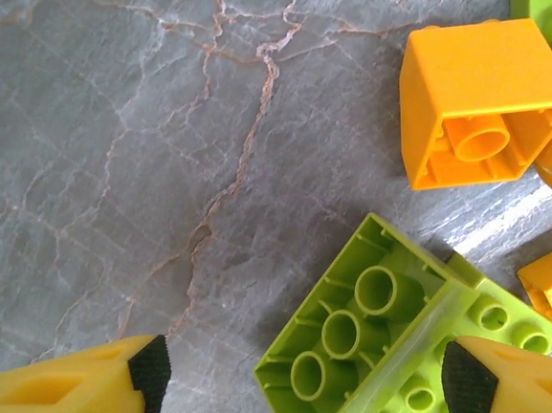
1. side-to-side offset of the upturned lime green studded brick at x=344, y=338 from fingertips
Right 0.4 in
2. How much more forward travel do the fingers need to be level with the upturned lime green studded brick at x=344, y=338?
Approx. 0.5 in
